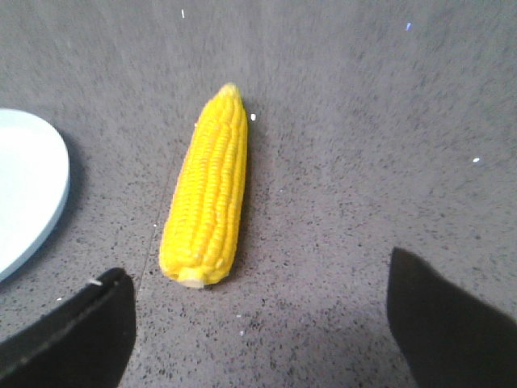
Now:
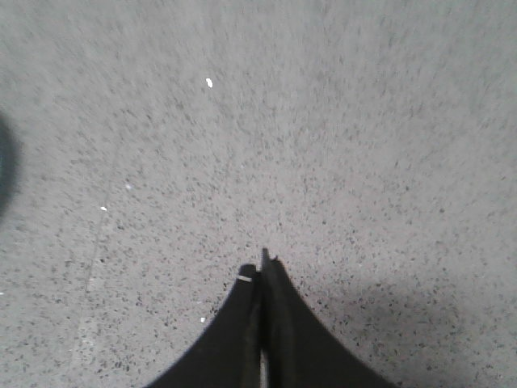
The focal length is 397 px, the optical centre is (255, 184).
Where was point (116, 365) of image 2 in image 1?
[160, 372]
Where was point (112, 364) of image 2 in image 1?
[156, 371]
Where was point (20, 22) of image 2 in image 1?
[89, 63]
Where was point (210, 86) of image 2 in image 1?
[254, 120]
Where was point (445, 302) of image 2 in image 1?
hidden
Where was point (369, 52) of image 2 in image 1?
[405, 90]
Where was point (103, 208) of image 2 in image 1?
[154, 225]
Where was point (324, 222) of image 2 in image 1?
[360, 247]
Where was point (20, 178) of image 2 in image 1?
[83, 197]
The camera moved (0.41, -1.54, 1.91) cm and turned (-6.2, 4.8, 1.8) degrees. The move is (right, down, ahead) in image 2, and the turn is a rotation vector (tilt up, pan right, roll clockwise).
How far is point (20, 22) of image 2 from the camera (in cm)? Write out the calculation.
Match in image 1: (89, 63)
Lens distortion: small
Without the rotation = (89, 63) rotated by (6.2, -4.8, -1.8) degrees = (36, 14)
Shift in x = 36 - 20 = 16 px
Pixels from centre = 36 - 255 = -219 px
Depth = (focal length × move right - pixels from centre × move ahead) / shift = (397 × 0.41 - (-219) × 1.91) / 16 = (162.77 - (-418.29)) / 16 = 581.06 / 16 = 36.3 cm
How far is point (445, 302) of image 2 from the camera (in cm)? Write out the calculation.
Match in image 1: hidden, so can't triangulate
Depth by eye ≈ 25.1 cm
